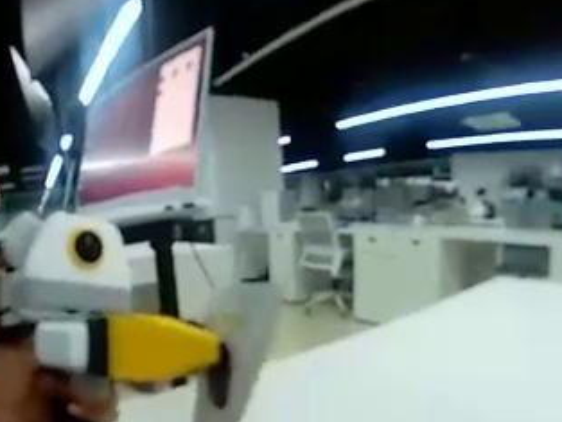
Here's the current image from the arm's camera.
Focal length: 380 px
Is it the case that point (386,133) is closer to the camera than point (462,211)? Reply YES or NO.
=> NO
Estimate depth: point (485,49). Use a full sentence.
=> In camera coordinates, point (485,49) has a depth of 3.31 meters.
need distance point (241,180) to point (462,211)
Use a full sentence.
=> Between point (241,180) and point (462,211), the distance is 2.95 meters.
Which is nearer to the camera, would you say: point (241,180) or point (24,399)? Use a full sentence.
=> Between point (241,180) and point (24,399), the one more in the foreground is point (24,399).
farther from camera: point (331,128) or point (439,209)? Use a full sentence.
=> Checking point (331,128) against point (439,209), the farther from the camera turns out to be point (331,128).
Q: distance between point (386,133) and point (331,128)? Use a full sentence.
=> A straight line from point (386,133) to point (331,128) would be 0.87 meters long.
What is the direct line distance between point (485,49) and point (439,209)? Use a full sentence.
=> The real-world distance between point (485,49) and point (439,209) is approximately 2.24 meters.
